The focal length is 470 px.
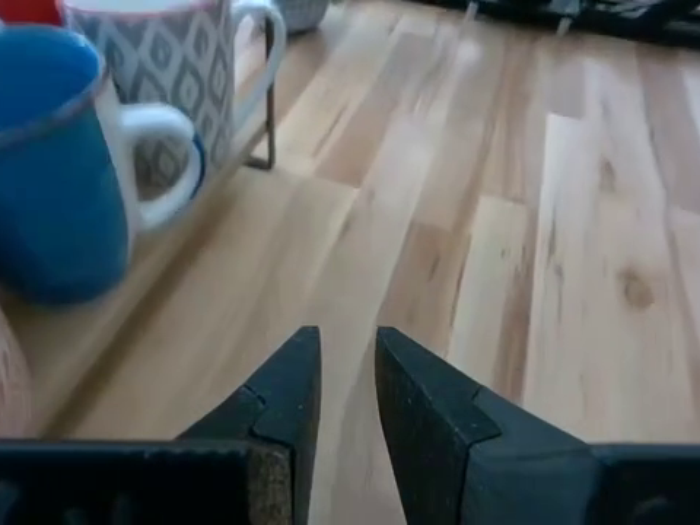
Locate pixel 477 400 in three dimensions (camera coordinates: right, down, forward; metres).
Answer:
(0.019, 0.021, 0.072)

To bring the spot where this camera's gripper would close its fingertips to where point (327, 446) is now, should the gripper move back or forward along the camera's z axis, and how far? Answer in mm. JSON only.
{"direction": "forward", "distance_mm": 123}

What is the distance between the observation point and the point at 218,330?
10.63 inches

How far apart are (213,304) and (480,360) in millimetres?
160

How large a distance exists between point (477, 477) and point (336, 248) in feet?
0.875

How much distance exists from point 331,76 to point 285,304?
284 mm

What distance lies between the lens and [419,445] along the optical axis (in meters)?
0.076

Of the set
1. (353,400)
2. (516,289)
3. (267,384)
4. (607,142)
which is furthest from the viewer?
(607,142)

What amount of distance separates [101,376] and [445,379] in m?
0.226

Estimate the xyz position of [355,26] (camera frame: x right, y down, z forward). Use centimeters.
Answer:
(0.5, -27.5, 55.4)

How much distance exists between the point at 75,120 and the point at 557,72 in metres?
0.500

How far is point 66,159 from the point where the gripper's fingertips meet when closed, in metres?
0.124

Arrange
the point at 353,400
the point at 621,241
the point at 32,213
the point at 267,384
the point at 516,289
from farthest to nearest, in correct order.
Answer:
the point at 621,241 > the point at 516,289 > the point at 353,400 > the point at 32,213 > the point at 267,384

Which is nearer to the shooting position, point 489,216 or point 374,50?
point 489,216

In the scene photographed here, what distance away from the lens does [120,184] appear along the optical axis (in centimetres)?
18.9

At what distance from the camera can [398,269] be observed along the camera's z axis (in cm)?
31.4

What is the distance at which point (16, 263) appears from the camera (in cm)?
17.9

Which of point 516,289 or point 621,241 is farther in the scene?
point 621,241

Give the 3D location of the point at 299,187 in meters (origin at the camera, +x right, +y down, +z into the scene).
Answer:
(-0.039, -0.057, 0.359)

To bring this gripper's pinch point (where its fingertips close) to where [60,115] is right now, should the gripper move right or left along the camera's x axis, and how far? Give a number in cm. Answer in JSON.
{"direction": "left", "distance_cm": 9.7}

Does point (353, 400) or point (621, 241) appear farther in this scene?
point (621, 241)

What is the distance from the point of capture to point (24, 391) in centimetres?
16.9

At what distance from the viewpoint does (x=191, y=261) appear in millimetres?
301

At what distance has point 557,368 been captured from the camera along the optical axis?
27.6cm

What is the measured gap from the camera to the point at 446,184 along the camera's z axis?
377 millimetres

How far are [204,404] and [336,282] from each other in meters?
0.110

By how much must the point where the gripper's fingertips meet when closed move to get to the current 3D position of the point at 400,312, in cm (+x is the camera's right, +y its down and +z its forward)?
(2.9, 1.1, 18.1)
